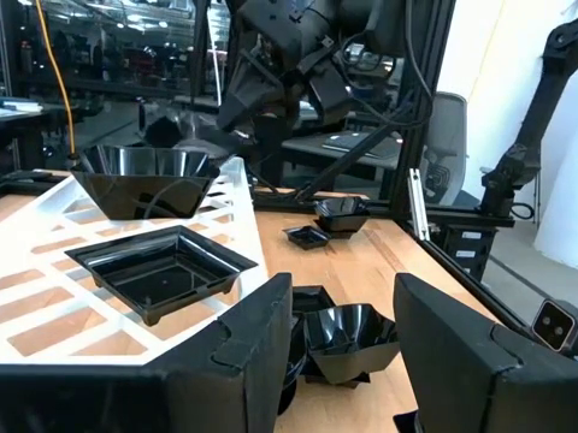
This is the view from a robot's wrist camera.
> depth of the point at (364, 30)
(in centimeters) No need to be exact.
39 cm
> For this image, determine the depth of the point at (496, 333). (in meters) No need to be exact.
0.07 m
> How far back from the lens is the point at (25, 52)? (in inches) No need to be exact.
132 in
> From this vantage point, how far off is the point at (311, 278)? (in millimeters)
525 mm
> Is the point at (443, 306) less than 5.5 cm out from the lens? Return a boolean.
false
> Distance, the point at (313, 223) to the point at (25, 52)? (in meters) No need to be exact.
3.70 m
